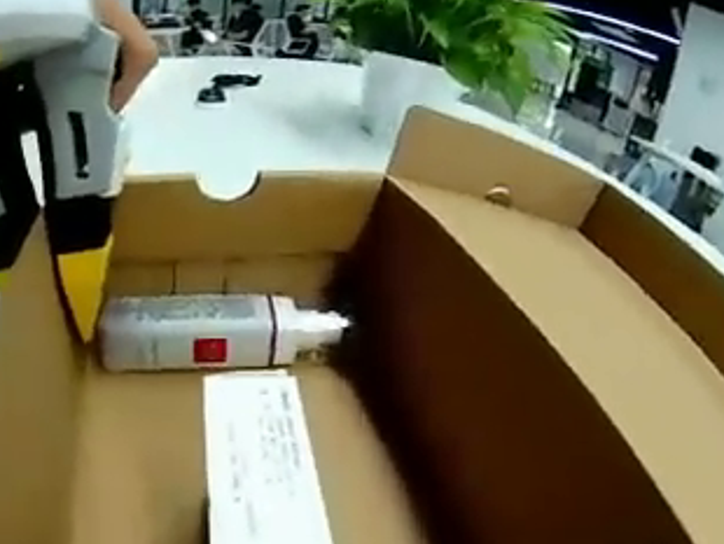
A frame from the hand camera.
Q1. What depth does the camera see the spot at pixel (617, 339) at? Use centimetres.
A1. 17.1 cm.

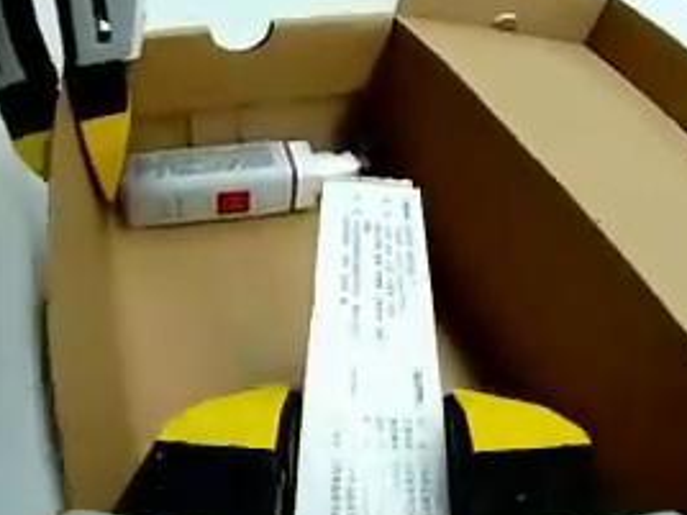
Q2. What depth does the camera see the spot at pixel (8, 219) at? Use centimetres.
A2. 24.2 cm.

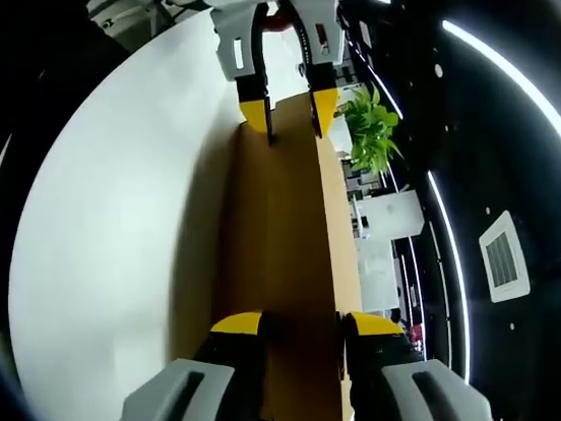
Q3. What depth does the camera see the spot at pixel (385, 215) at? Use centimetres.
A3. 501.7 cm.

